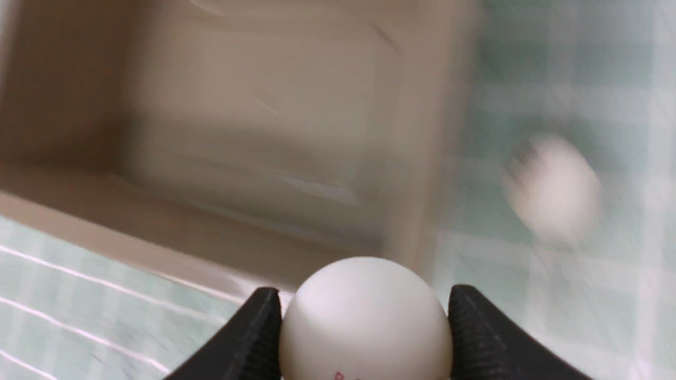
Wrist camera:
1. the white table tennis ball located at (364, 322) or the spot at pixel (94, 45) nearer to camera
The white table tennis ball located at (364, 322) is the nearer one.
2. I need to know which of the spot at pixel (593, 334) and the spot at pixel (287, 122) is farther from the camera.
The spot at pixel (287, 122).
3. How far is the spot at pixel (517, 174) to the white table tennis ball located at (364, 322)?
I'd say 8.4 inches.
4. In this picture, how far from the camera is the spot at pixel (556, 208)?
Roughly 9.6 inches from the viewpoint.
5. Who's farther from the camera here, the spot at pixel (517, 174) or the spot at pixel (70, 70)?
The spot at pixel (70, 70) is the farther one.
